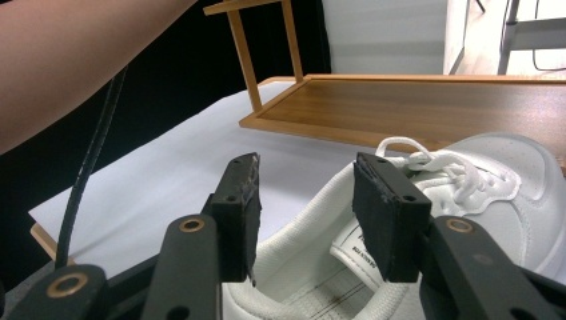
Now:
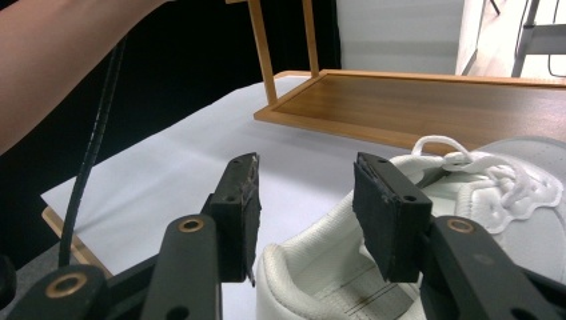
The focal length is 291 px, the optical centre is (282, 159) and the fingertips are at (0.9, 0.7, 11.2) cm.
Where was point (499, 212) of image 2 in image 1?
[451, 208]
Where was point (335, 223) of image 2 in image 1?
[303, 225]
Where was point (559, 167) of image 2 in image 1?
[520, 161]
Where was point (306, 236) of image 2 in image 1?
[274, 240]
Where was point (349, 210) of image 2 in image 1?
[316, 212]
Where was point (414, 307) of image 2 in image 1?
[372, 302]
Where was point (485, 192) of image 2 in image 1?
[436, 190]
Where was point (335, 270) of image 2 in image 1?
[309, 271]
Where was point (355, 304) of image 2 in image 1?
[328, 304]
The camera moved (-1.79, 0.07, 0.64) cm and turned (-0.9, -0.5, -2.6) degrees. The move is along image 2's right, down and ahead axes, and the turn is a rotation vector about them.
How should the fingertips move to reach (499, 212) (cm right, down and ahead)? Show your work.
Match in image 1: (451, 208)
Lens distortion: small
With the camera's turn undone = (451, 208) rotated by (0.9, 0.5, 2.6) degrees = (452, 211)
Disparity in x = 452 - 499 = -47 px
Pixels from centre = 452 - 282 = 170 px
Depth = (focal length * move right - pixels from centre * move ahead) / disparity = (291 * (-1.79) - 170 * 0.64) / (-47) = (-520.89 - 108.8) / (-47) = -629.69 / (-47) = 13.4 cm
Right of the camera = (x - centre x) * depth / focal length = (499 - 282) * 13.4 / 291 = 10.0 cm
Down from the camera = (y - centre y) * depth / focal length = (212 - 159) * 13.4 / 291 = 2.4 cm
Offset = (right, down, depth) - fingertips = (10.0, 2.4, 13.4) - (0.9, 0.7, 11.2) = (9.1, 1.7, 2.2) cm
Is that point where the fingertips would close? no
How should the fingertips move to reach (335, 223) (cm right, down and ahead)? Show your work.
Match in image 1: (303, 225)
Lens distortion: small
With the camera's turn undone = (303, 225) rotated by (0.9, 0.5, 2.6) degrees = (303, 221)
Disparity in x = 303 - 335 = -32 px
Pixels from centre = 303 - 282 = 21 px
Depth = (focal length * move right - pixels from centre * move ahead) / disparity = (291 * (-1.79) - 21 * 0.64) / (-32) = (-520.89 - 13.44) / (-32) = -534.33 / (-32) = 16.7 cm
Right of the camera = (x - centre x) * depth / focal length = (335 - 282) * 16.7 / 291 = 3.0 cm
Down from the camera = (y - centre y) * depth / focal length = (223 - 159) * 16.7 / 291 = 3.7 cm
Offset = (right, down, depth) - fingertips = (3.0, 3.7, 16.7) - (0.9, 0.7, 11.2) = (2.1, 3.0, 5.5) cm
Is that point where the fingertips would close? no
